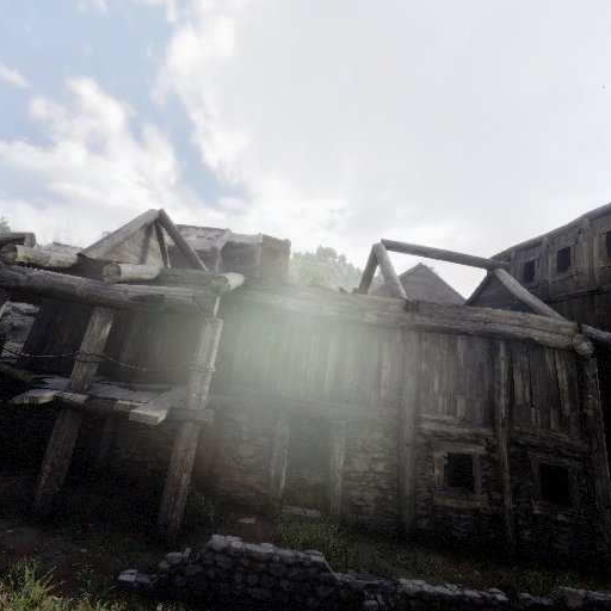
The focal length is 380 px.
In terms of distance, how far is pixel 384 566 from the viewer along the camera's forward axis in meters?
7.95

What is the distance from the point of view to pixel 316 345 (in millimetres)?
10116

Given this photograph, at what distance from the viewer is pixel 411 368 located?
9.98 m

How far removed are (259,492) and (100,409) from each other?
4.21 m

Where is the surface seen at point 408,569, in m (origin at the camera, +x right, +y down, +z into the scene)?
(2.06, 5.28, 7.99)

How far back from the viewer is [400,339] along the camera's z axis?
10.3 m

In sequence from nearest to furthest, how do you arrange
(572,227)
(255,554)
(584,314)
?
(255,554) → (584,314) → (572,227)

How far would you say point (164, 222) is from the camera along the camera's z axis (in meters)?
15.4

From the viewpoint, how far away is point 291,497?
1051 cm

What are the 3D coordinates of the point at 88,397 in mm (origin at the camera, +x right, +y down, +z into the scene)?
(-4155, 1756, 7359)

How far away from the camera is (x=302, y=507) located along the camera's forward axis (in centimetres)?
980

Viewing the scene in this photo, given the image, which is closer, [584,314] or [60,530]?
[60,530]

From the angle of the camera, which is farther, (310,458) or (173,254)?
(173,254)

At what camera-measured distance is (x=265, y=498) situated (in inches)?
370

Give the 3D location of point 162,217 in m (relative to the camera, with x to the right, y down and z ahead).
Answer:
(-5.82, -3.59, 15.29)

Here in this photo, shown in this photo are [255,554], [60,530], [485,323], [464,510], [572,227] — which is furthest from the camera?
[572,227]

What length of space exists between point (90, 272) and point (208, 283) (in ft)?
10.4

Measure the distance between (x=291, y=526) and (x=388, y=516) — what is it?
8.12ft

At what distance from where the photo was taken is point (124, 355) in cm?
964

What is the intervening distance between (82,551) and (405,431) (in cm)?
697

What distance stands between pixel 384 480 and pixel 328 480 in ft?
4.49

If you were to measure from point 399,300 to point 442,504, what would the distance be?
506 cm

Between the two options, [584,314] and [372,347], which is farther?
[584,314]
